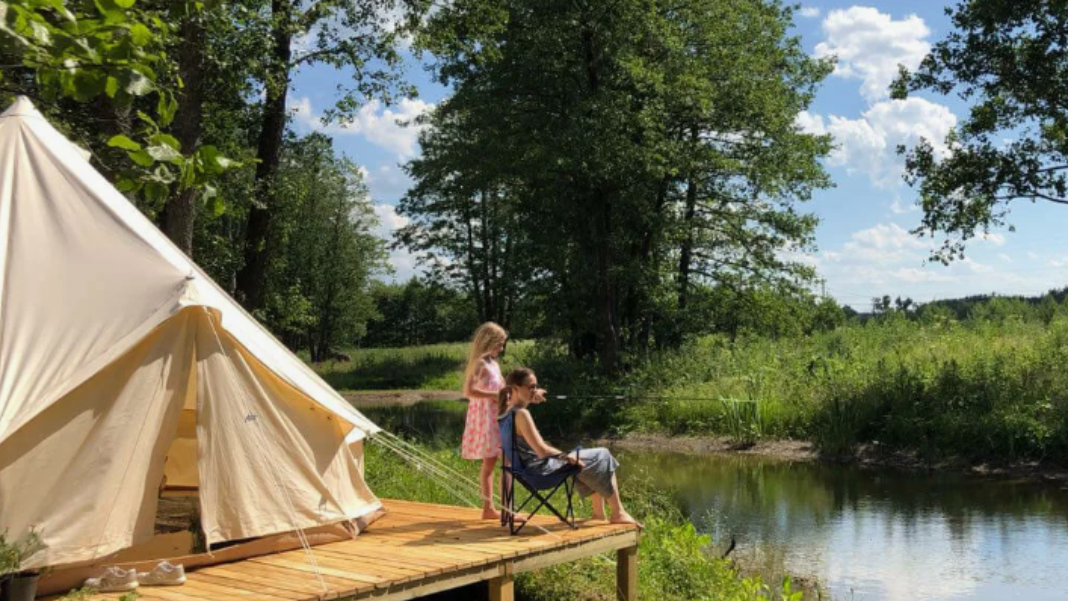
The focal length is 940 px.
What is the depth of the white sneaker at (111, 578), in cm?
526.2
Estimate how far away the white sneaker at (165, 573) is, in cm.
540.2
